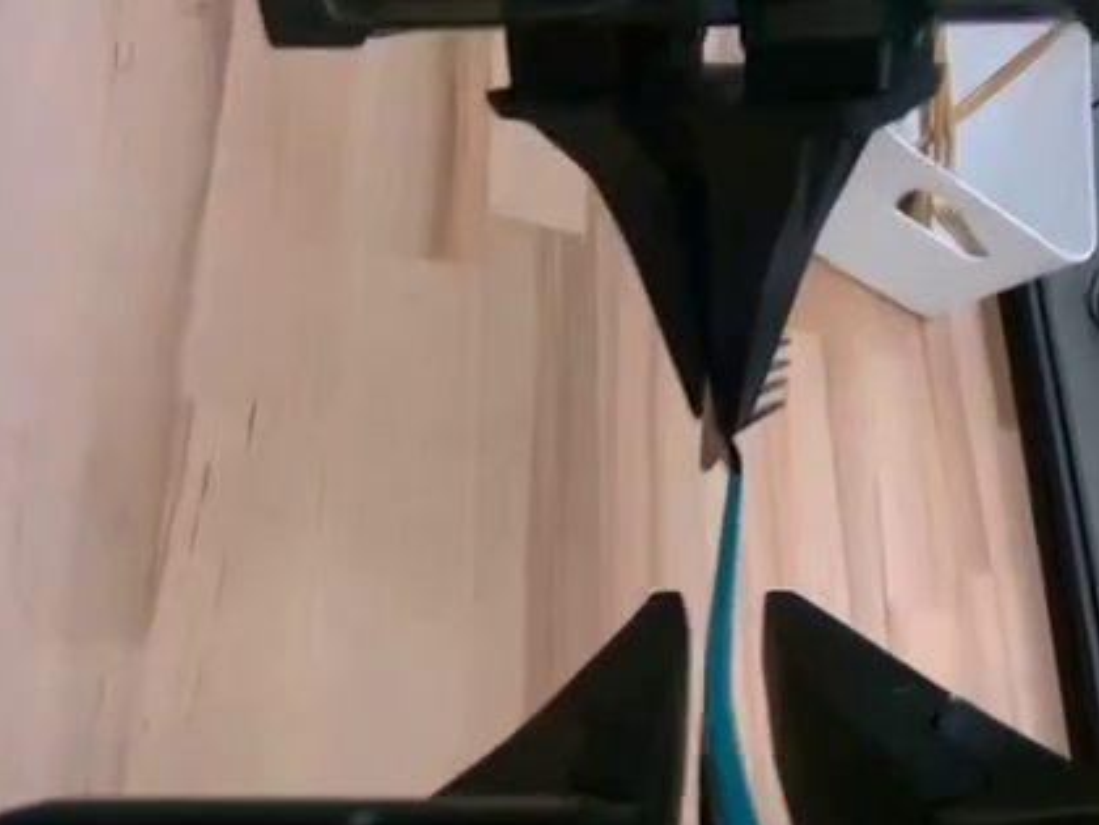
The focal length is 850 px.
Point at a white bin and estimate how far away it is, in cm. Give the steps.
Pixel: (1013, 184)
Edge pixels: (845, 270), (1090, 135)
Span in the image = √((1090 − 845)² + (270 − 135)²) = 280 px
Real span ≈ 13.6 cm
Distance = focal length × real span ÷ span in the image = 850 × 13.6 ÷ 280 = 41.3 cm
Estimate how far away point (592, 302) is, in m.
0.34
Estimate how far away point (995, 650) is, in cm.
39.5
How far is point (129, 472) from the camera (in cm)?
24.0
